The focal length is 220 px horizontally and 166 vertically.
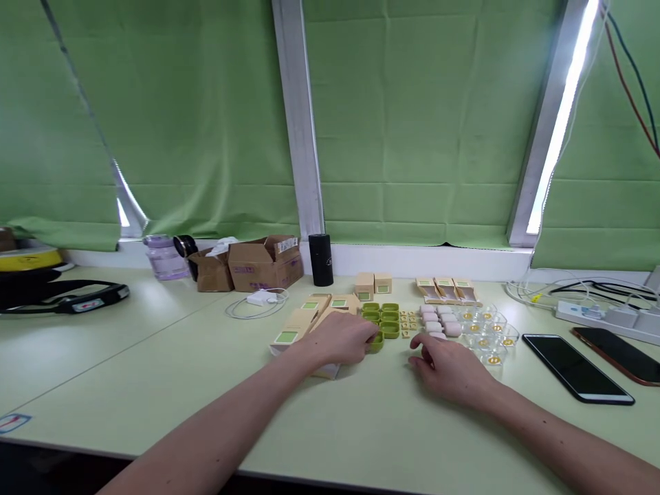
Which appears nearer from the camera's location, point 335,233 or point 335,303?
point 335,303

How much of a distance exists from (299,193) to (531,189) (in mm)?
796

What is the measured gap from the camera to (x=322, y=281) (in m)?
0.767

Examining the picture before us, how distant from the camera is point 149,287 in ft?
3.024

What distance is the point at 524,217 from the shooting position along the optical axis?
0.630 m

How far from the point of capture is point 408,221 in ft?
2.621

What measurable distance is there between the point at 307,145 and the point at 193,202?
0.558 metres

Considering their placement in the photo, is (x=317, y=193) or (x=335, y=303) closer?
(x=335, y=303)

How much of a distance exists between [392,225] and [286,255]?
40.5 centimetres

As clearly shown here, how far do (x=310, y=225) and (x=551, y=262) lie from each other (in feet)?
2.819

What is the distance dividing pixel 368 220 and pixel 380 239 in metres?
0.109

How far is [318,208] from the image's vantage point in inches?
33.29

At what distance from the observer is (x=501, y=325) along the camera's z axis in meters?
0.422

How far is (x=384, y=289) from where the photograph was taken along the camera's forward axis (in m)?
0.657

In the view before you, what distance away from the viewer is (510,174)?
24.19 inches

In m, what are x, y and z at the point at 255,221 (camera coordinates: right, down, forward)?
(-0.288, -0.138, 0.975)

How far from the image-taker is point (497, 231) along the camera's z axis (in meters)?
0.707

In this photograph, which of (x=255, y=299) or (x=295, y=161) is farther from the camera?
(x=295, y=161)

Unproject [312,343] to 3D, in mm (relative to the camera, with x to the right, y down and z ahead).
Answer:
(-23, 182, 331)

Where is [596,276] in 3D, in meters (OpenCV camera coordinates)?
(0.905, 0.136, 0.571)

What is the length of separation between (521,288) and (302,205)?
84.2cm
